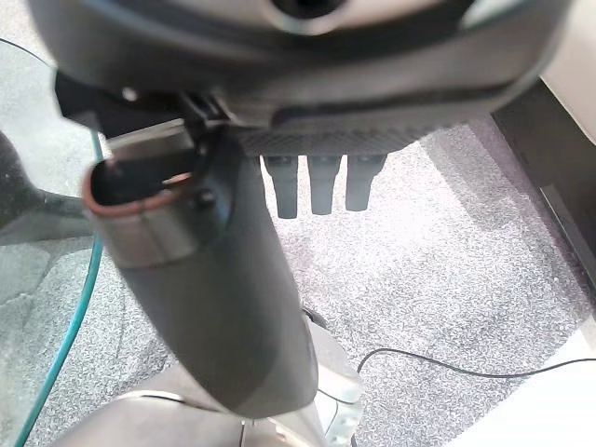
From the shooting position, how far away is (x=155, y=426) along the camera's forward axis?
14.7 centimetres

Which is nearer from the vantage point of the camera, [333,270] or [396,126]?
[396,126]

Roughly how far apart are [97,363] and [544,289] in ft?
2.984

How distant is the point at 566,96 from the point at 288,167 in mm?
549

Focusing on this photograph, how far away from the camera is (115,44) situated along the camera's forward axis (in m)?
0.042

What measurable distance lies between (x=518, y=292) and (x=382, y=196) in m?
0.343

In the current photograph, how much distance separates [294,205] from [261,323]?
0.084 metres

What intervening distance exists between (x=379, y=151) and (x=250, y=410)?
0.078 meters

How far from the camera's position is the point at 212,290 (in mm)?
57

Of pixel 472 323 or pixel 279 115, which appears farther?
pixel 472 323

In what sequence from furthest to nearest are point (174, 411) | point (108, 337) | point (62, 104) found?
point (108, 337) → point (174, 411) → point (62, 104)

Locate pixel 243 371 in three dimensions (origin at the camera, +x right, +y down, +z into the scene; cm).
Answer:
(-1.3, 3.3, 6.7)

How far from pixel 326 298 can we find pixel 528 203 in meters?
0.498

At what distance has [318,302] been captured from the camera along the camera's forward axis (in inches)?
22.63

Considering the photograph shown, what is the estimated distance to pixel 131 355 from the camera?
21.23 inches

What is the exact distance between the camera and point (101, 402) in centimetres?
51.8

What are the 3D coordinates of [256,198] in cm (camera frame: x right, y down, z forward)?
(-0.9, -0.8, 6.1)

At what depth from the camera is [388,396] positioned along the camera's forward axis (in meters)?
0.550

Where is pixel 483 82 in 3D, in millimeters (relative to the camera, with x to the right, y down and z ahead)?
(33, -27, 49)

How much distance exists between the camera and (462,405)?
54.9cm

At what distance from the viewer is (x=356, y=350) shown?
0.561 metres

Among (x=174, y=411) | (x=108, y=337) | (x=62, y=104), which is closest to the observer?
(x=62, y=104)

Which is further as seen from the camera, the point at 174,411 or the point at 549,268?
the point at 549,268
